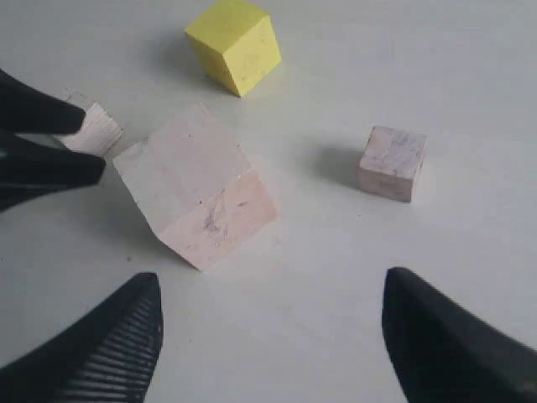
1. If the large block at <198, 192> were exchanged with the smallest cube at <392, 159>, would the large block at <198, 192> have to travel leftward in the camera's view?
No
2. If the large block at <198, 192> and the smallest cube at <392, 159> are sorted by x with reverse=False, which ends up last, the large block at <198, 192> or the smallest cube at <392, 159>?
The smallest cube
